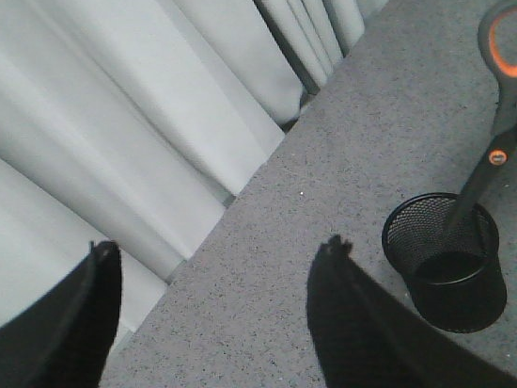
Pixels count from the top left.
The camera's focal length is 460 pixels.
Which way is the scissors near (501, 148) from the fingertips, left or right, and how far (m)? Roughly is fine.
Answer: The lateral move that lines the hand up with the scissors near (501, 148) is 0.21 m to the right.
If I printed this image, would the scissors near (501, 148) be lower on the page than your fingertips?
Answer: No.
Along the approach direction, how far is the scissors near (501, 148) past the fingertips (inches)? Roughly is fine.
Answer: The forward distance from the fingertips along the gripper's axis to the scissors near (501, 148) is 8 in.
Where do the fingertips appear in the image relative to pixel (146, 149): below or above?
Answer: In the image, the fingertips are below pixel (146, 149).
